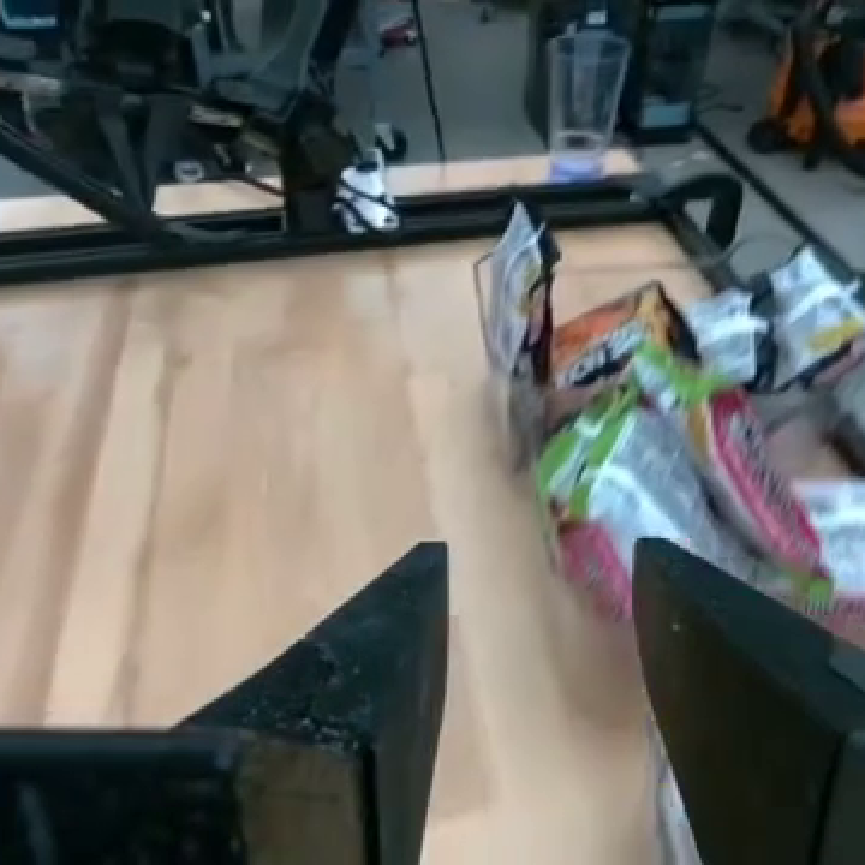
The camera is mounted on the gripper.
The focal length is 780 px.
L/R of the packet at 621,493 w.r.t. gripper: Right.
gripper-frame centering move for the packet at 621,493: 0.065m right, 0.099m down.
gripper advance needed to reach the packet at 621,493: 0.240m.
